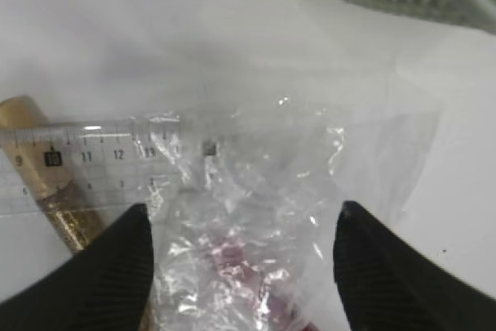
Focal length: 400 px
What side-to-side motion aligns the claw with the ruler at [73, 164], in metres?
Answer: left: 0.055 metres
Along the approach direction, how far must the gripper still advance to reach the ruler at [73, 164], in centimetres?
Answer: 1.7 centimetres
